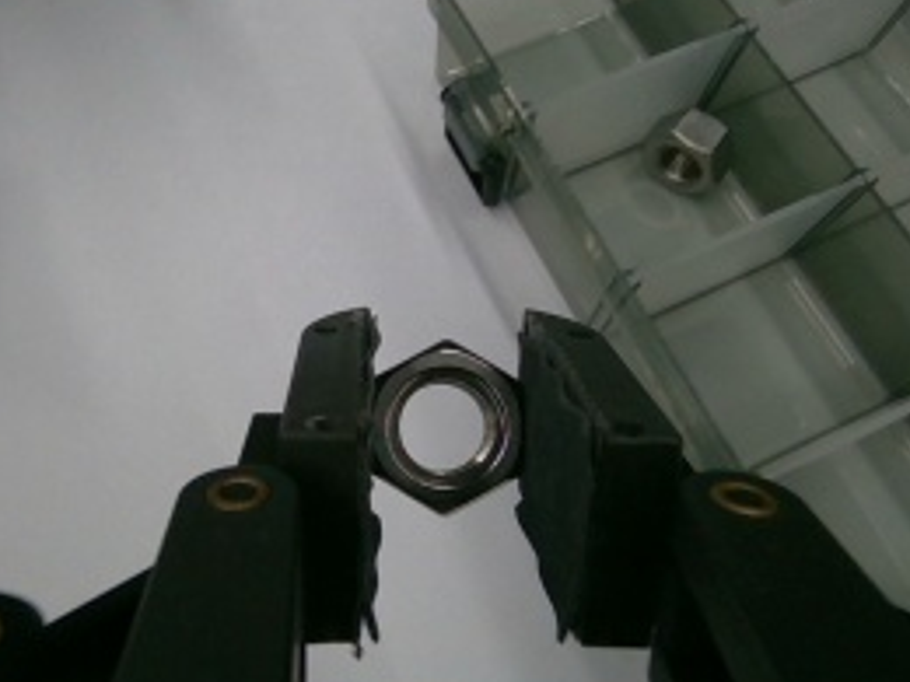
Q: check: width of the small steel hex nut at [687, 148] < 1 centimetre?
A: no
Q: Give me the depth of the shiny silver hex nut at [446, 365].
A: Roughly 9.0 centimetres from the viewpoint.
